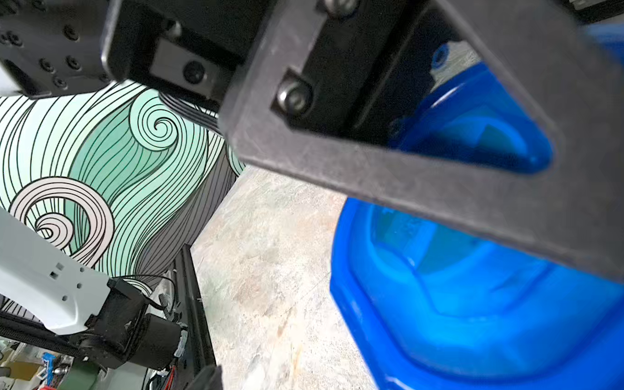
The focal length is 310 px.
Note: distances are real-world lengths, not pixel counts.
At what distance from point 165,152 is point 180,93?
2.135 ft

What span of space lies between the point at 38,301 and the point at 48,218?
1.225 ft

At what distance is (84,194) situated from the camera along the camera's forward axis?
2.034 feet

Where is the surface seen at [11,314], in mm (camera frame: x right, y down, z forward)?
(-593, 221, 589)

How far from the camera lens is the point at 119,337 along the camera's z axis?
375 mm

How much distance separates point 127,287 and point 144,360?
0.097 metres

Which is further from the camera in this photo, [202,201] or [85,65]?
[202,201]

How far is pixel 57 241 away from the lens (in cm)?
61.7

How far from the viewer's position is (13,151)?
0.555m

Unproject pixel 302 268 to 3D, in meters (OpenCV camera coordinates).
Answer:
(-0.011, 0.079, 0.349)

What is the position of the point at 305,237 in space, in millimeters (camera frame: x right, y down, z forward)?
(-8, 49, 379)

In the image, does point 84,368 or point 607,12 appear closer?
point 607,12

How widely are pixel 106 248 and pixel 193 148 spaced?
27.6 centimetres

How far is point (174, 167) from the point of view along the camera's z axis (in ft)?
2.247

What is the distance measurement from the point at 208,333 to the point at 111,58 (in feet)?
1.390

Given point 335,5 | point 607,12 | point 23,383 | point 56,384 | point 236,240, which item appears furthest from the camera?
point 23,383

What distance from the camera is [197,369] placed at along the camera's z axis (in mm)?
387

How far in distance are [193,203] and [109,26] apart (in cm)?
68.9

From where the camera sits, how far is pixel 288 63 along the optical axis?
7.5 centimetres

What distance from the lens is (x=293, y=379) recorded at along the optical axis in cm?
27.3

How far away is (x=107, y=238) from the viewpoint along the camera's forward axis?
65.8 centimetres

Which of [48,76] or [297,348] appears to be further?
[297,348]

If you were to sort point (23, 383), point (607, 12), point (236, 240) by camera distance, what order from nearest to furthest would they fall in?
point (607, 12)
point (236, 240)
point (23, 383)
